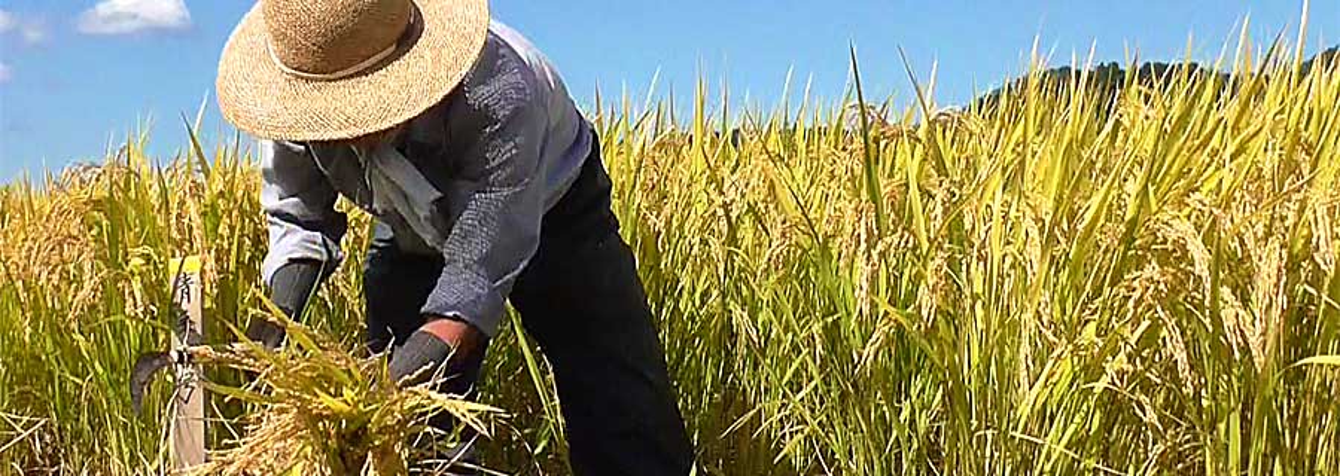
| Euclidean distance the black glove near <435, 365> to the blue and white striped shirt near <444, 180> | 47 cm. |
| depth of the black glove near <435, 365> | 321 cm. |
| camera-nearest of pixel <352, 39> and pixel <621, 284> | Pixel <352, 39>. |
